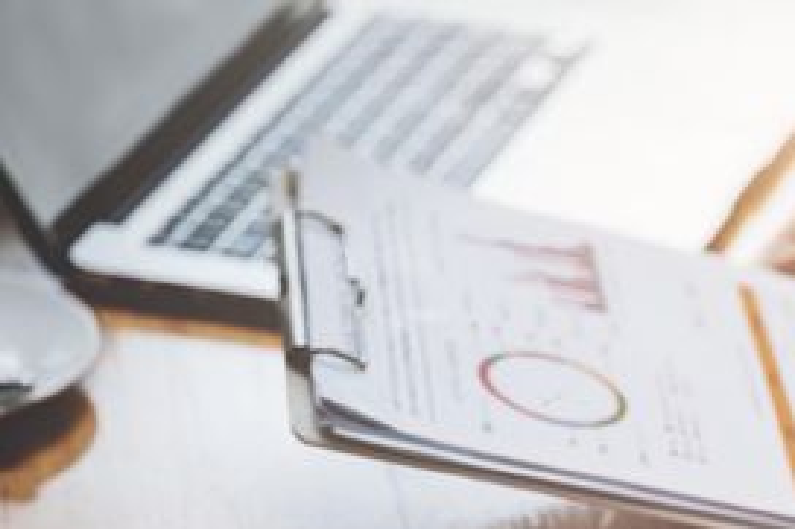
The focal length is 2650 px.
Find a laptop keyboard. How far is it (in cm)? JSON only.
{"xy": [381, 121], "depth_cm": 102.0}
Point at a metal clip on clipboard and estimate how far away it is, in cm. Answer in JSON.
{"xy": [325, 290], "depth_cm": 79.8}
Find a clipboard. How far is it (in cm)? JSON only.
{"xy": [346, 346], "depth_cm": 77.3}
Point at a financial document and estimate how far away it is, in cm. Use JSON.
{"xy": [697, 378], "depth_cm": 83.6}
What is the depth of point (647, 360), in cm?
83.6
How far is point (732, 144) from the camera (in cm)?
103.2
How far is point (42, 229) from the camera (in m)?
0.908
